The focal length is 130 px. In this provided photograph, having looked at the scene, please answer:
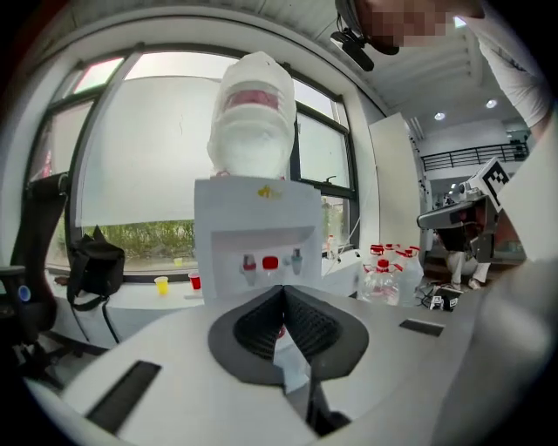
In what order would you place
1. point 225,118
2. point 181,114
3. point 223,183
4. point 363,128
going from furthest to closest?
point 363,128, point 181,114, point 225,118, point 223,183

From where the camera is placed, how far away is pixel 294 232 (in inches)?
11.57

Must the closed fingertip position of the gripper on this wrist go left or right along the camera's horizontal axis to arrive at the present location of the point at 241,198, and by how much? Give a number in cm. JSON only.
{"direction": "left", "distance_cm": 7.9}

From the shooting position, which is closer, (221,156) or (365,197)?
(221,156)

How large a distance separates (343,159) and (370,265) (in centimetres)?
119.2

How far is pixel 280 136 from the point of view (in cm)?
32.3

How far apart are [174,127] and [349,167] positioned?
1719mm

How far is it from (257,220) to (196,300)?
1.790 ft

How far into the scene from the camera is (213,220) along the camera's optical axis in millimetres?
213

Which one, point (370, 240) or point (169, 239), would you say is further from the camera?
point (370, 240)

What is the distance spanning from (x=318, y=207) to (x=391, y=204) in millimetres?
1281

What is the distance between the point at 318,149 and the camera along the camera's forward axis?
46.07 inches

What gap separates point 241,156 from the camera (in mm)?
300

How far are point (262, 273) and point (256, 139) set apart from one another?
31.7cm

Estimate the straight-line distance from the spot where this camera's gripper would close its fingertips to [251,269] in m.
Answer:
0.153

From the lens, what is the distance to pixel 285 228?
28.0 cm

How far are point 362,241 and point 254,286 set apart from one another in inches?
60.40

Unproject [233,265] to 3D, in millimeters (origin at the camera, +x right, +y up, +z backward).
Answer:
(-89, -82, -235)

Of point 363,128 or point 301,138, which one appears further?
point 363,128

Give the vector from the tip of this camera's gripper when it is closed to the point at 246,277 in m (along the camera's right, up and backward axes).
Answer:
(-0.075, -0.055, -0.134)

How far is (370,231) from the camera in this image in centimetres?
130.3

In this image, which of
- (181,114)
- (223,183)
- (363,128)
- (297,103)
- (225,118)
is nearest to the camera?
(223,183)

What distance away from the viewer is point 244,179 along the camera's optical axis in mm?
236

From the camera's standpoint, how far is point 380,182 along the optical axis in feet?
3.855

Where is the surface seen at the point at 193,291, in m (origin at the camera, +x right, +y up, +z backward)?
(-0.443, -0.353, -0.554)

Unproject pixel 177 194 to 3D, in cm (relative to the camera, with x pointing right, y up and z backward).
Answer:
(-63.3, 17.0, -68.3)

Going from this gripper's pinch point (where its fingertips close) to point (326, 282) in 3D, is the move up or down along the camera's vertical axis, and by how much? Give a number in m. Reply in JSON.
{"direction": "down", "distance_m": 0.349}
